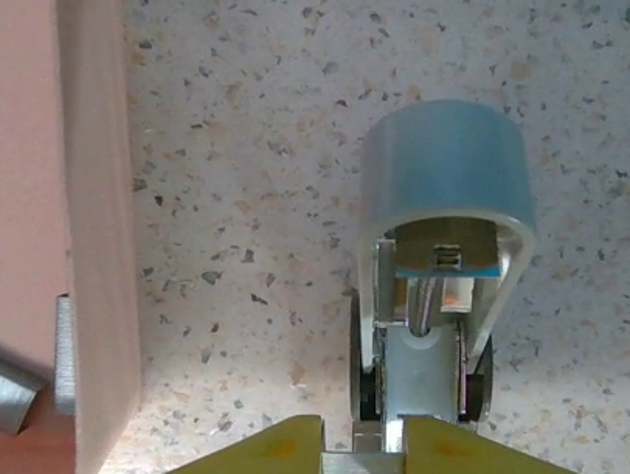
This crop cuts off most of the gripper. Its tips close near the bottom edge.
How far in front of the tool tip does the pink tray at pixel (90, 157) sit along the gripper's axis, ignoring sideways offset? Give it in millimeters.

32

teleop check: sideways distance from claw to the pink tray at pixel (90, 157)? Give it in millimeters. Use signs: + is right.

-48

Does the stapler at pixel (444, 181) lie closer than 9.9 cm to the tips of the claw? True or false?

true

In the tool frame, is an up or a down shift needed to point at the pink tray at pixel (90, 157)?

up

